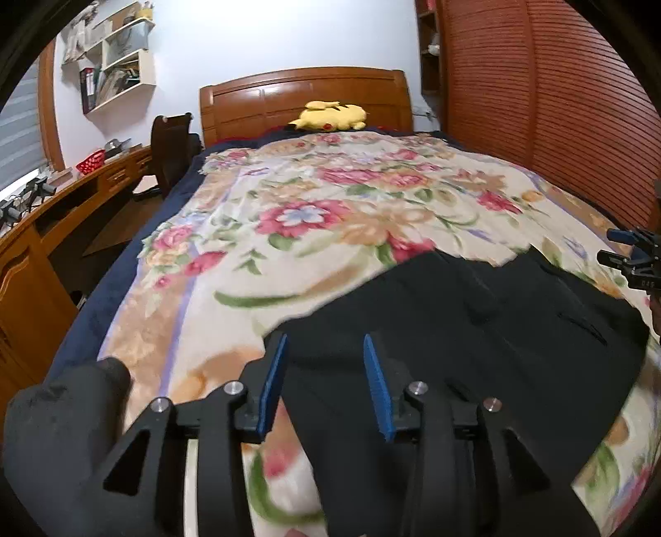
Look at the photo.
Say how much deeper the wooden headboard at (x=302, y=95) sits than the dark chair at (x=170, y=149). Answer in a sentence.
Seen from the camera, the wooden headboard at (x=302, y=95) lies further off than the dark chair at (x=170, y=149) by about 19.6 in.
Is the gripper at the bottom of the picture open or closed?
It is open.
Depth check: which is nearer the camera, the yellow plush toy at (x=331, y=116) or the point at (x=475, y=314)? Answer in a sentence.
Comparing how far the yellow plush toy at (x=331, y=116) and the point at (x=475, y=314) are from the camera, the nearer is the point at (x=475, y=314).
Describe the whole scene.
This is a bedroom with a large bed covered in a floral blanket, with a dark piece of clothing spread out near the front and a yellow plush toy by the headboard. A wooden desk and wall shelves are on the left, and a tall reddish-brown slatted wardrobe or partition stands on the right. Black gripper jaws with blue pads reach in from the bottom.
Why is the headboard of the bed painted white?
The headboard isn't white; it is brown wood.
